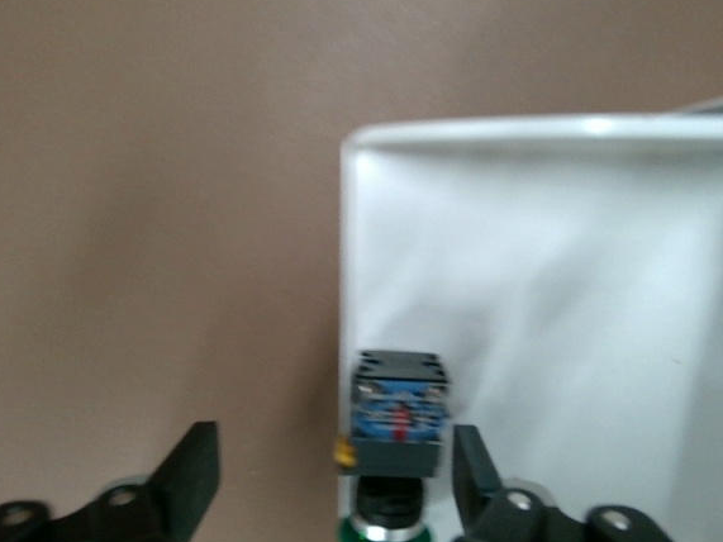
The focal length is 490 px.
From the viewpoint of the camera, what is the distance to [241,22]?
26.0cm

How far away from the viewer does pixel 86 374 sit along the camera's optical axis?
0.312 m

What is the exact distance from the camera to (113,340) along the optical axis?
306mm

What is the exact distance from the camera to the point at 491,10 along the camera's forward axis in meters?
0.246

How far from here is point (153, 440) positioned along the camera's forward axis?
12.47 inches

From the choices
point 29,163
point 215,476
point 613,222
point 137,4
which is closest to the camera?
point 215,476

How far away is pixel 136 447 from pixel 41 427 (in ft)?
0.215

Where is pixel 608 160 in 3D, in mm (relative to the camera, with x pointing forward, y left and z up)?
(171, -88, 39)

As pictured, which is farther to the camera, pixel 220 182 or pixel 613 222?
pixel 220 182

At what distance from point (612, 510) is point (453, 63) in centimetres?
21.9

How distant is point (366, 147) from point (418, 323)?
0.236ft

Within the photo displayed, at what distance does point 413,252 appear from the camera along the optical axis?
7.51 inches

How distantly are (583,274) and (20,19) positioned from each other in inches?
12.57

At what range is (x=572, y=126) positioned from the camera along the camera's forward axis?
181mm

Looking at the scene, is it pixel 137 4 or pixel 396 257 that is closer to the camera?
pixel 396 257

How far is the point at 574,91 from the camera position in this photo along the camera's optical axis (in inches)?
9.83

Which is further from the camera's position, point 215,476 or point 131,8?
point 131,8

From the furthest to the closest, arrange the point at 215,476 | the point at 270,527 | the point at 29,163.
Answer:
the point at 270,527 → the point at 29,163 → the point at 215,476

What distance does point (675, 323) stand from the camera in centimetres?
17.8

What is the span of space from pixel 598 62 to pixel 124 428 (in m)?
0.351

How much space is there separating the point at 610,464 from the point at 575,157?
0.123 m

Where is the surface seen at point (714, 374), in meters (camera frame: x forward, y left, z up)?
(0.179, -0.132, -0.039)

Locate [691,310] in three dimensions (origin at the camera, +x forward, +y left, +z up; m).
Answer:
(0.176, -0.121, -0.015)
